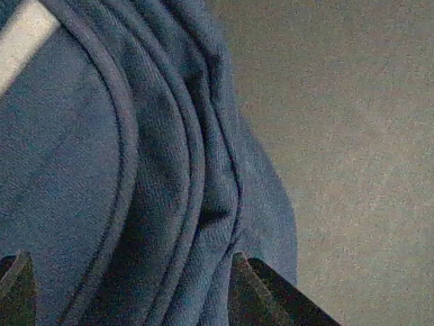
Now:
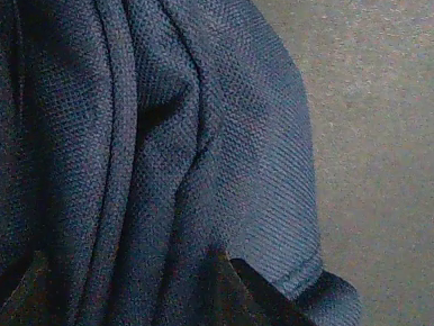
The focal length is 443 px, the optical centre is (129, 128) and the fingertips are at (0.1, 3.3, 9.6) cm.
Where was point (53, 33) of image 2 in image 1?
[157, 152]
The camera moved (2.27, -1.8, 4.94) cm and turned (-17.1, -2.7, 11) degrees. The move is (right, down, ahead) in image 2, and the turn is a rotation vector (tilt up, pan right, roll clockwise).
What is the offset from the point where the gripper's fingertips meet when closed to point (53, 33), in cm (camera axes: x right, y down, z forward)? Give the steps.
Same point in image 1: (157, 152)
Lens distortion: small
Corrected for the turn = (157, 152) rotated by (17.1, 2.7, -11) degrees = (170, 10)
Shift in x = 170 - 53 = 117 px
Pixels from centre = 170 - 129 = 41 px
Depth = (focal length * move right - pixels from centre * move ahead) / shift = (443 * 2.27 - 41 * 4.94) / 117 = (1005.61 - 202.54) / 117 = 803.07 / 117 = 6.9 cm
Right of the camera = (x - centre x) * depth / focal length = (53 - 129) * 6.9 / 443 = -1.2 cm
Down from the camera = (y - centre y) * depth / focal length = (33 - 128) * 6.9 / 443 = -1.5 cm
Offset = (right, down, depth) - fingertips = (-1.2, -1.5, 6.9) - (0.1, 3.3, 9.6) = (-1.3, -4.8, -2.7) cm
Between the fingers? no
